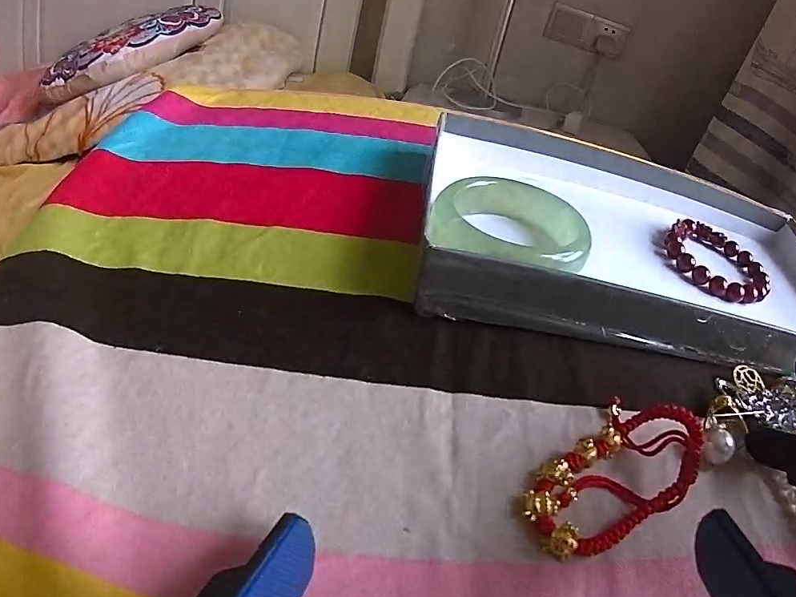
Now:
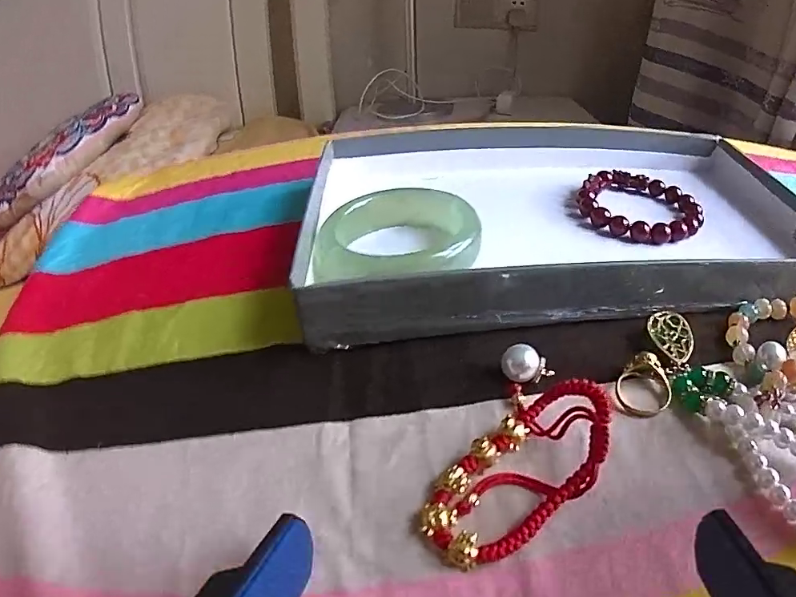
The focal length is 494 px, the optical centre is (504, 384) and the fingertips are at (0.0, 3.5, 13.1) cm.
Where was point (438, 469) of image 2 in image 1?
[539, 459]
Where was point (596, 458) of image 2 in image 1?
[687, 480]
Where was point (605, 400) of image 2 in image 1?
[700, 430]
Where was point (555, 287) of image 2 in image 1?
[651, 316]
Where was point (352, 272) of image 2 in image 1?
[472, 247]
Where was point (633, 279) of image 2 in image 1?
[714, 327]
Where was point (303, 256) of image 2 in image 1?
[430, 218]
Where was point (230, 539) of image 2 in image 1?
[312, 487]
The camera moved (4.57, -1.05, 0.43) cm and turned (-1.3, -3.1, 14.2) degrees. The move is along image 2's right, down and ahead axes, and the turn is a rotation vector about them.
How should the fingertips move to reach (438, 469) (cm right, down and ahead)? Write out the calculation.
Same point in image 1: (539, 459)
Lens distortion: small
With the camera's turn undone = (539, 459) rotated by (1.3, 3.1, -14.2) degrees = (582, 434)
Parallax in x = 582 - 438 = 144 px
Pixels from centre = 582 - 504 = 78 px
Depth = (focal length * move right - pixels from centre * move ahead) / parallax = (494 * 4.57 - 78 * 0.43) / 144 = (2257.58 - 33.54) / 144 = 2224.04 / 144 = 15.4 cm
Right of the camera = (x - centre x) * depth / focal length = (438 - 504) * 15.4 / 494 = -2.1 cm
Down from the camera = (y - centre y) * depth / focal length = (469 - 384) * 15.4 / 494 = 2.6 cm
From the fingertips = (right, down, depth) - fingertips = (-2.1, 2.6, 15.4) - (0.0, 3.5, 13.1) = (-2.1, -0.9, 2.3) cm
Is that point where the fingertips would close? no
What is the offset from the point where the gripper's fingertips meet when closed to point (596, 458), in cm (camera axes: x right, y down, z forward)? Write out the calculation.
Same point in image 1: (687, 480)
Lens distortion: too large to triangulate
Depth ≈ 14.3 cm
Right of the camera = (x - centre x) * depth / focal length = (596 - 504) * 14.3 / 494 = 2.7 cm
Down from the camera = (y - centre y) * depth / focal length = (458 - 384) * 14.3 / 494 = 2.1 cm
From the fingertips = (right, down, depth) - fingertips = (2.7, 2.1, 14.3) - (0.0, 3.5, 13.1) = (2.7, -1.4, 1.2) cm
Is that point where the fingertips would close? no
